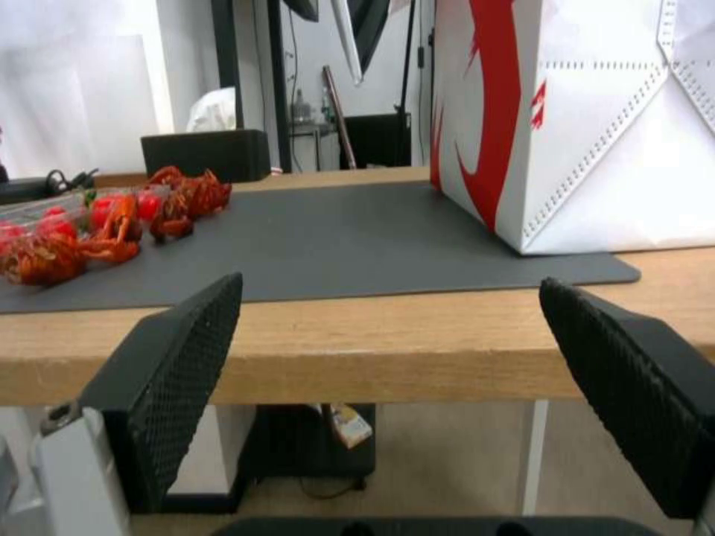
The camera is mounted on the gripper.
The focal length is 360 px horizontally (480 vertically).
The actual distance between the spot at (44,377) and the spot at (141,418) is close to 17.5 cm.
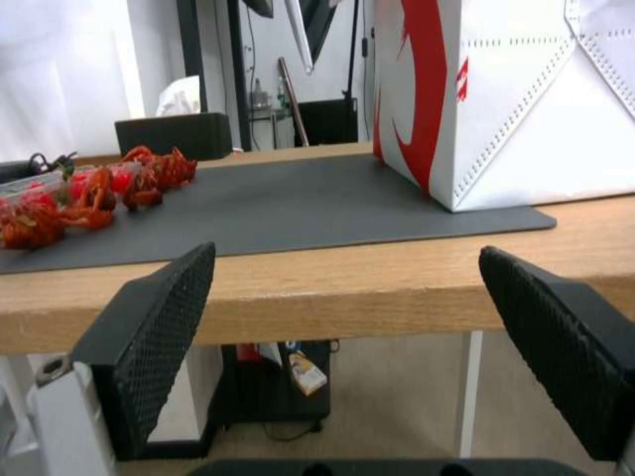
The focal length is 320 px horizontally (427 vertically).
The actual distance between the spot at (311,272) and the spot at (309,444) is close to 104.5 cm.
